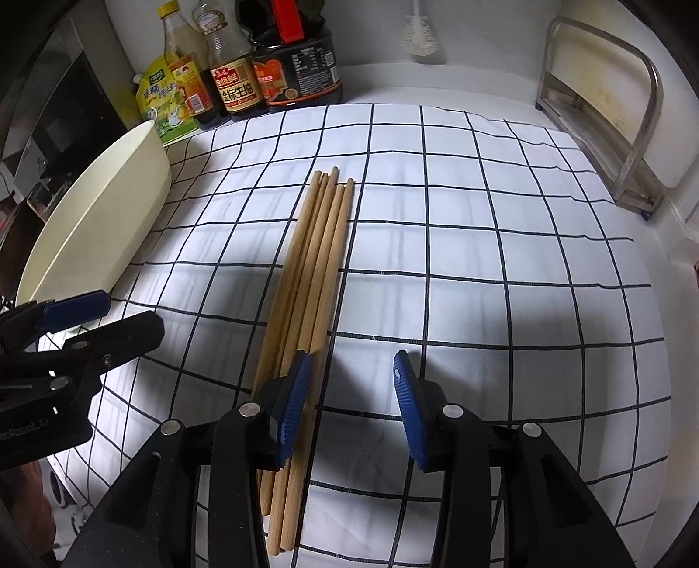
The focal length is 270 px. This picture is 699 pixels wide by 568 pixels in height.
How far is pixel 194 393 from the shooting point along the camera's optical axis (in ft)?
0.431

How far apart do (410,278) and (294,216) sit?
0.094 metres

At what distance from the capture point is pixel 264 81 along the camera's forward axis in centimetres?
22.2

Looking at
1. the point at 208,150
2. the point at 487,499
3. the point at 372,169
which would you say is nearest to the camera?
the point at 487,499

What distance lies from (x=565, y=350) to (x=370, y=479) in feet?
0.393

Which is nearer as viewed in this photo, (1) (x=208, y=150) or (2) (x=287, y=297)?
(2) (x=287, y=297)

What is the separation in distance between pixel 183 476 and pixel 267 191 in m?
0.203

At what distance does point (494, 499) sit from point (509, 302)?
4.08 inches

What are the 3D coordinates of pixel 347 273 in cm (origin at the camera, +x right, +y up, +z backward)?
(-0.2, 1.4, -15.3)

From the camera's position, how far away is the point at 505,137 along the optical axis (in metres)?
0.185

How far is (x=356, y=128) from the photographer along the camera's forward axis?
21.0 cm

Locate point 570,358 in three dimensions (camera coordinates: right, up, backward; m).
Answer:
(0.118, -0.033, -0.106)

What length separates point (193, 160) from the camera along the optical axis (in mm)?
254

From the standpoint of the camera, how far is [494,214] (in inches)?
6.16

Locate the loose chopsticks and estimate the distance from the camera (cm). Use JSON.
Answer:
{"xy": [306, 306], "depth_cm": 14.6}

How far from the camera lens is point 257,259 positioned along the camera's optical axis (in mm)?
168

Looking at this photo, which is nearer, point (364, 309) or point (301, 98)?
point (364, 309)

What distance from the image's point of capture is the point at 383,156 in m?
0.195
